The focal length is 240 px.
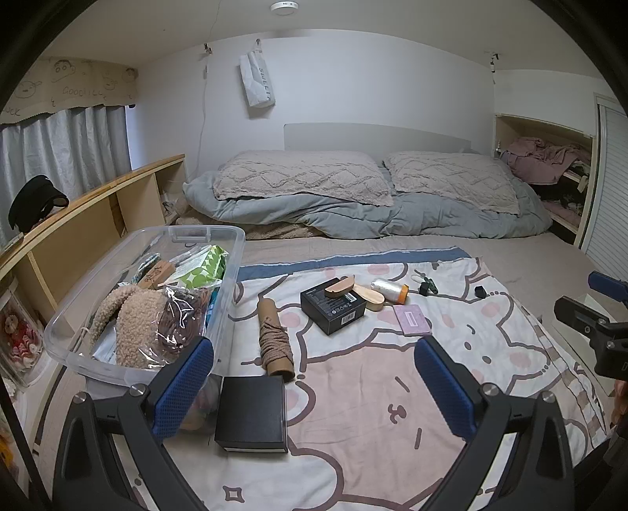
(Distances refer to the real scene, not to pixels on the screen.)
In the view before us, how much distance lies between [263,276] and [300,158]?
0.565m

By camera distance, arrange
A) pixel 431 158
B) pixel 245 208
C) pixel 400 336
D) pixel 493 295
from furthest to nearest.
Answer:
pixel 431 158 → pixel 245 208 → pixel 493 295 → pixel 400 336

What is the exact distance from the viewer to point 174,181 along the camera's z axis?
111.7 centimetres

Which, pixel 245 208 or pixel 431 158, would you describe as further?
pixel 431 158

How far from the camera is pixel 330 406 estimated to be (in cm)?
32.4

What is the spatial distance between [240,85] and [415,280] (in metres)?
1.184

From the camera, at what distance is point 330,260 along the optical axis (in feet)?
2.278

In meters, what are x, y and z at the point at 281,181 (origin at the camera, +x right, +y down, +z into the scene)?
(-0.108, -0.322, 0.836)

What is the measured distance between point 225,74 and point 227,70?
25 mm

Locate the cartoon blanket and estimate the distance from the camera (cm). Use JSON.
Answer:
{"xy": [392, 393], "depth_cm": 33.4}

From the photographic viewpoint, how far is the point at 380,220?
2.744 ft

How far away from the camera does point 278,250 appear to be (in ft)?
2.578

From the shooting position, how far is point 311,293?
1.633ft

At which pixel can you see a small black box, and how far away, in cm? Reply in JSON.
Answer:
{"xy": [251, 412], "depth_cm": 27.6}

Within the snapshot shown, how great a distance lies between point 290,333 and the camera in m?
0.470

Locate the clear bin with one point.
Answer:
(232, 251)

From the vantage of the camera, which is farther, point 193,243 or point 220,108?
point 220,108

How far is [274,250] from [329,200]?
26.4cm

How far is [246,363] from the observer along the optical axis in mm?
409

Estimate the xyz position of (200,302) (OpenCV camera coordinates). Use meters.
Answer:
(-0.145, 0.044, 0.290)
